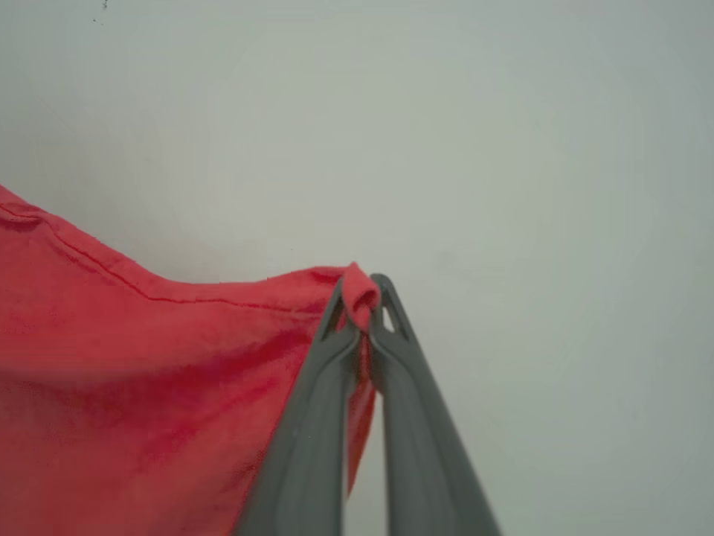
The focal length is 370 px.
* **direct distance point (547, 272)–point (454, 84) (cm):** 20.2
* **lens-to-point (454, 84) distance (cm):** 34.1
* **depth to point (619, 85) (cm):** 31.6
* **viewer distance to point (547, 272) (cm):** 35.2
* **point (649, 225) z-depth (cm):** 32.3
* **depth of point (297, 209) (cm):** 38.8
